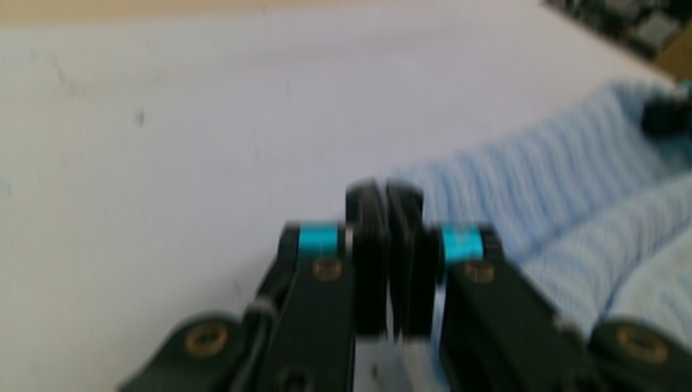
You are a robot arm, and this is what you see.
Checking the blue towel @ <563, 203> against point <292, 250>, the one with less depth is point <292, 250>.
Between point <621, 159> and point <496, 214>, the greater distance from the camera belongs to point <621, 159>.
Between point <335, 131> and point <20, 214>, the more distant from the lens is point <335, 131>.
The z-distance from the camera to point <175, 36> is 22.3cm.
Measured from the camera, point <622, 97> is 24.1cm away.
